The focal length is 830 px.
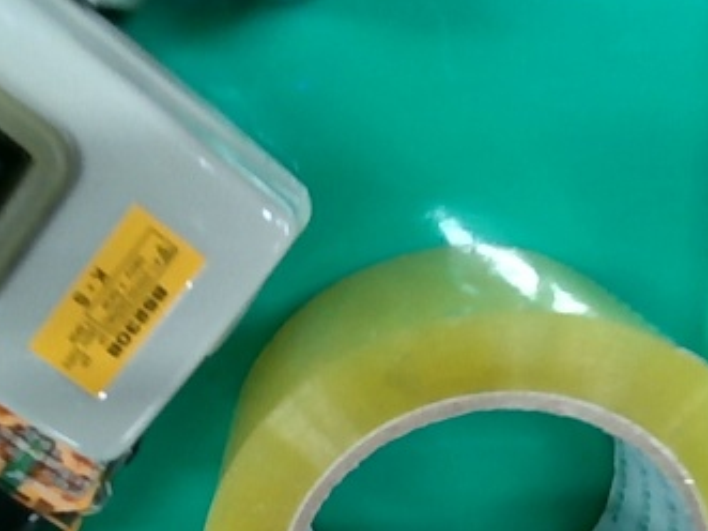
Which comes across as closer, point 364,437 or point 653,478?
point 364,437

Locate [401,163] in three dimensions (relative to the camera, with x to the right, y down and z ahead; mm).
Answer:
(9, -20, 174)

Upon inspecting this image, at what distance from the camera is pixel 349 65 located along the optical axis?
0.169 m

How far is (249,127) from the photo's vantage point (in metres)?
0.170

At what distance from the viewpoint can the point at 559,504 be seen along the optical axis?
0.647ft

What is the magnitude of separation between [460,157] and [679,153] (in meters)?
0.045

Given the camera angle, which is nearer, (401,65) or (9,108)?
(9,108)

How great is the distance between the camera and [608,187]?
0.178 meters

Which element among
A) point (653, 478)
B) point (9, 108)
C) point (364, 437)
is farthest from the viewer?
point (653, 478)

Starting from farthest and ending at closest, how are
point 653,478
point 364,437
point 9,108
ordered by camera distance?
point 653,478, point 364,437, point 9,108

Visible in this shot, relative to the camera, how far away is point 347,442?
139 mm

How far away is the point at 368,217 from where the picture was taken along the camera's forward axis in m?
0.176

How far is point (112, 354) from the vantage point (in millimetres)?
129

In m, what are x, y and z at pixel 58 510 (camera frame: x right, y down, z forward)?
(-0.059, 0.049, 0.160)

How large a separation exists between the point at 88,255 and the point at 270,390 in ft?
0.140

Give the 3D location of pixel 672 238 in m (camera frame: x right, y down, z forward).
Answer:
(0.068, -0.005, 0.181)

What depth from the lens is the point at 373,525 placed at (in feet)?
0.640

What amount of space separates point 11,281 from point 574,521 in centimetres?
14.3

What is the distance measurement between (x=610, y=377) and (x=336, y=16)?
0.086 metres

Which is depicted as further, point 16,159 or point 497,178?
point 497,178

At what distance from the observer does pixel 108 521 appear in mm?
190

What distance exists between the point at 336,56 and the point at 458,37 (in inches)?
0.95

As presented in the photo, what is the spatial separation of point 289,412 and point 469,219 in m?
0.063
